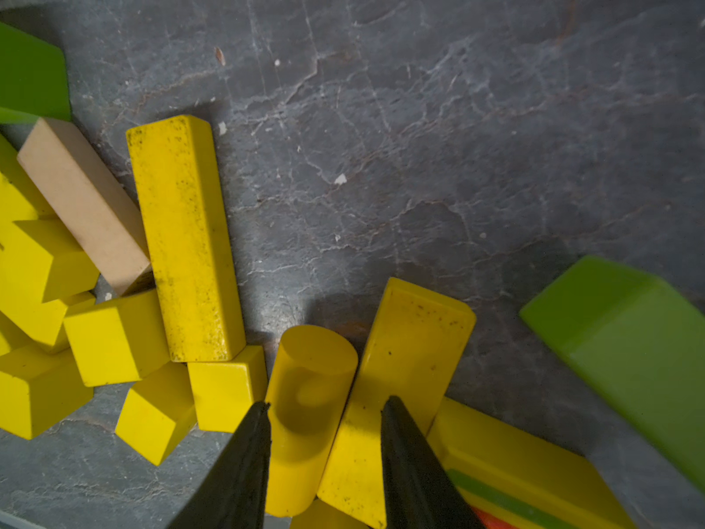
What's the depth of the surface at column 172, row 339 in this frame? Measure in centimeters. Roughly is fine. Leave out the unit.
12
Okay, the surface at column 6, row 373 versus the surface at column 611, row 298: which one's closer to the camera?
surface at column 611, row 298
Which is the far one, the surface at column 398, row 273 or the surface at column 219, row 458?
surface at column 398, row 273
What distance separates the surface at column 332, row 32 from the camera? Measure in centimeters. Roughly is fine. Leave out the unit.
10
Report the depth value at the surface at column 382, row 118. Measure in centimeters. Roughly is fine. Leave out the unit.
11
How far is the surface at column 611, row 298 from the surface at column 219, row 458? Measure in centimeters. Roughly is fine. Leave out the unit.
11
